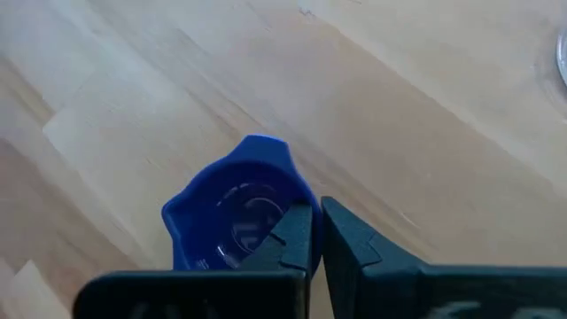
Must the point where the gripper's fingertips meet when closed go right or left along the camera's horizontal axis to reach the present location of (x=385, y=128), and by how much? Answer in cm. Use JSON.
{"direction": "right", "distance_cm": 3.1}

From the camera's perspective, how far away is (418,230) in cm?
11.3

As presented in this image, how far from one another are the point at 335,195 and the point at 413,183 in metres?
0.032

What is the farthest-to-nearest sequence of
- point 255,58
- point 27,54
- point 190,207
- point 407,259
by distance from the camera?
point 27,54 > point 255,58 > point 190,207 > point 407,259

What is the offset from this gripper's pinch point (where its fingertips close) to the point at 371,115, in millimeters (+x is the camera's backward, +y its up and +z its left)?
(-15, 38, -26)

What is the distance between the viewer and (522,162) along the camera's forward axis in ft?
0.365

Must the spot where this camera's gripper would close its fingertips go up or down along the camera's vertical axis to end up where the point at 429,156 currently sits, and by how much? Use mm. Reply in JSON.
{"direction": "up", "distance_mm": 20}

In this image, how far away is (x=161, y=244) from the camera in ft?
0.424

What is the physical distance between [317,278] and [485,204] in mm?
72

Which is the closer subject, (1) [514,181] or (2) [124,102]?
(1) [514,181]

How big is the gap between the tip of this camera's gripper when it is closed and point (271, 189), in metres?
0.020

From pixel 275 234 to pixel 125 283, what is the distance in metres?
0.044

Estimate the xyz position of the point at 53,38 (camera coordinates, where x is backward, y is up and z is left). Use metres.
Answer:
(-0.160, 0.069, 0.132)

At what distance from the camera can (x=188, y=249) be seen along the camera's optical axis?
0.341 feet

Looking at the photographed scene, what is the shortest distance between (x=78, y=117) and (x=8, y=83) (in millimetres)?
53

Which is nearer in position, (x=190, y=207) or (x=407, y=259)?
(x=407, y=259)

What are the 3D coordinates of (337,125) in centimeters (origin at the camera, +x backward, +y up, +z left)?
(-12.6, 1.5, -2.2)

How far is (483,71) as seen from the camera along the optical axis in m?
0.119

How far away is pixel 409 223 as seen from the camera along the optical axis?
114 millimetres

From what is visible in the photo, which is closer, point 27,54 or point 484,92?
point 484,92

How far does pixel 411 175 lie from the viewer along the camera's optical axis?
0.117 metres

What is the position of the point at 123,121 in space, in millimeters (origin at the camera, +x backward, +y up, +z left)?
(-143, 20, 83)

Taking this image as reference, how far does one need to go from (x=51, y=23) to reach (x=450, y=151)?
21.9 centimetres

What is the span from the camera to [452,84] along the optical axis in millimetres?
120

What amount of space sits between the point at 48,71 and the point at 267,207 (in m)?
0.146

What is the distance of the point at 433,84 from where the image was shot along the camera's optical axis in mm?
122

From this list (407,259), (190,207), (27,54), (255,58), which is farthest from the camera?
(27,54)
